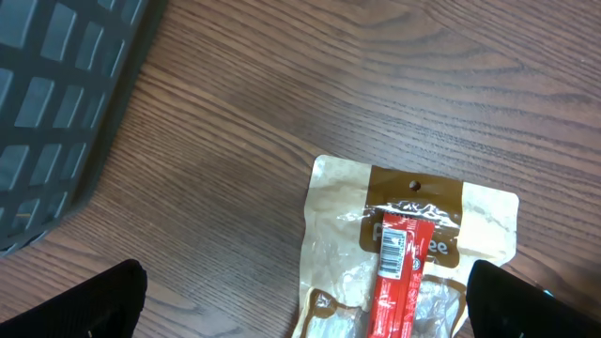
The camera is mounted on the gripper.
Q: Measure how far the tan pouch is from the gripper's fingertips. (in centimeters)
A: 14.9
